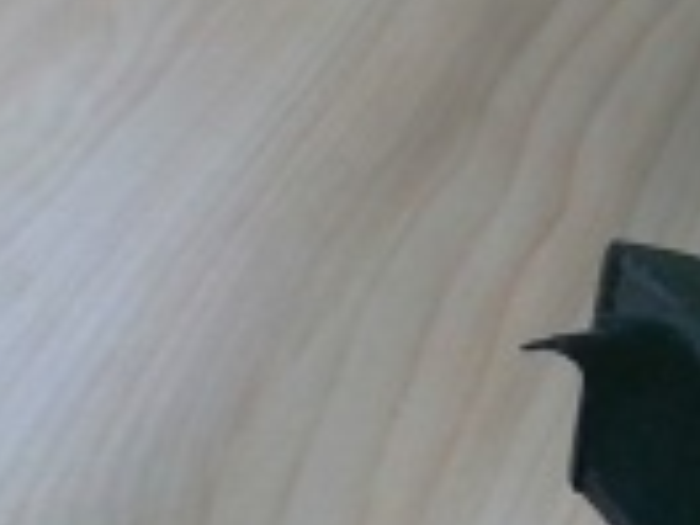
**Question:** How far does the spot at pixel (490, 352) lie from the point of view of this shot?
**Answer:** 279 millimetres

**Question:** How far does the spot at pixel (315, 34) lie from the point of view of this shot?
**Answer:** 320 millimetres

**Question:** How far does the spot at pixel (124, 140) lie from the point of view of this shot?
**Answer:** 291 millimetres

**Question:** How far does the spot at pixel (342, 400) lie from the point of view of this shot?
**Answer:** 265 millimetres

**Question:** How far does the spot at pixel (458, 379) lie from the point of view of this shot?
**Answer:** 274 millimetres

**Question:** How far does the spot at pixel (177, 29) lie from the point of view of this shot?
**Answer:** 313 millimetres

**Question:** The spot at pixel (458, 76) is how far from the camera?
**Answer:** 321 millimetres

